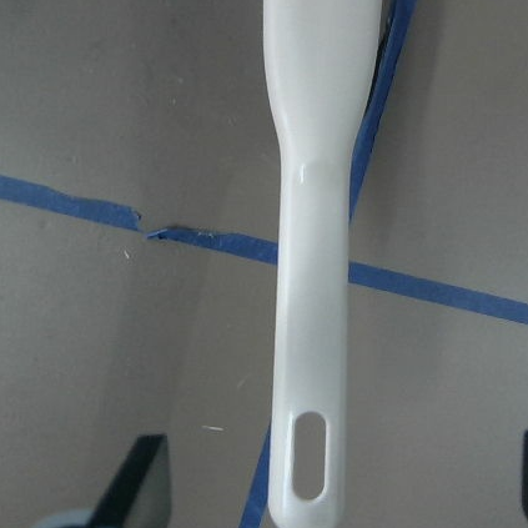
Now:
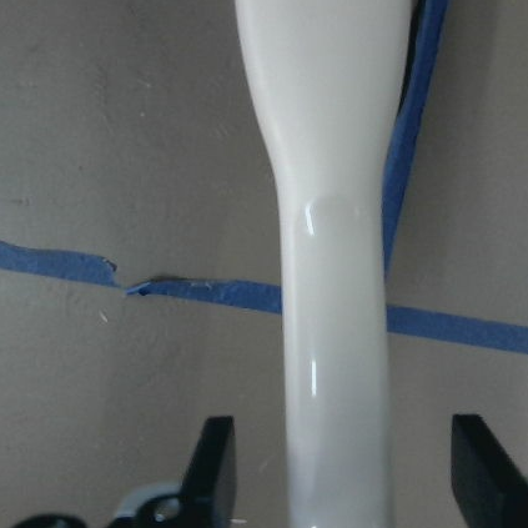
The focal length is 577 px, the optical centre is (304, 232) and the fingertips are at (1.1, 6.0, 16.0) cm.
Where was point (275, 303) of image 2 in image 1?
[261, 253]
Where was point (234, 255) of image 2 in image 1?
[233, 213]
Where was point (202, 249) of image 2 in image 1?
[209, 207]
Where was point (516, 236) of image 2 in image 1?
[443, 215]
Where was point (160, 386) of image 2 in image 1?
[165, 313]
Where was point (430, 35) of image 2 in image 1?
[388, 65]
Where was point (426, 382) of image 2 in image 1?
[370, 322]
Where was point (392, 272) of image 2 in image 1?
[352, 234]
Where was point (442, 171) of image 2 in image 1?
[392, 163]
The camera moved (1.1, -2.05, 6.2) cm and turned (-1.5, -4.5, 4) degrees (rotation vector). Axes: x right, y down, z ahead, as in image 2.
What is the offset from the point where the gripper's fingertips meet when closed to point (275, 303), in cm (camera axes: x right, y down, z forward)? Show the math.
Match in image 1: (261, 253)
Lens distortion: small
Without the rotation = (261, 253) rotated by (1.5, 4.5, -4) degrees = (307, 239)
Shift in y = 239 − 303 = -64 px
Pixels from centre = 239 − 232 = 7 px
Depth = (focal length × move down − pixels from centre × move ahead) ÷ shift = (577 × (-2.05) − 7 × 6.2) ÷ (-64) = (-1182.85 − 43.4) ÷ (-64) = -1226.25 ÷ (-64) = 19.2 cm
Right of the camera = (x − centre x) × depth ÷ focal length = (275 − 304) × 19.2 ÷ 577 = -1.0 cm
Down from the camera = (y − centre y) × depth ÷ focal length = (303 − 232) × 19.2 ÷ 577 = 2.4 cm
From the fingertips = (right, down, depth) − fingertips = (-1.0, 2.4, 19.2) − (1.1, 6.0, 16.0) = (-2.1, -3.6, 3.2) cm
Between the fingers? no
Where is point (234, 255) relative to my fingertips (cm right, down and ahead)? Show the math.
Match in image 1: (233, 213)
Lens distortion: small
Without the rotation = (233, 213) rotated by (1.5, 4.5, -4) degrees = (277, 201)
Shift in y = 201 − 255 = -54 px
Pixels from centre = 201 − 232 = -31 px
Depth = (focal length × move down − pixels from centre × move ahead) ÷ shift = (577 × (-2.05) − (-31) × 6.2) ÷ (-54) = (-1182.85 − (-192.2)) ÷ (-54) = -990.65 ÷ (-54) = 18.3 cm
Right of the camera = (x − centre x) × depth ÷ focal length = (234 − 304) × 18.3 ÷ 577 = -2.2 cm
Down from the camera = (y − centre y) × depth ÷ focal length = (255 − 232) × 18.3 ÷ 577 = 0.7 cm
From the fingertips = (right, down, depth) − fingertips = (-2.2, 0.7, 18.3) − (1.1, 6.0, 16.0) = (-3.3, -5.3, 2.3) cm
Between the fingers? no
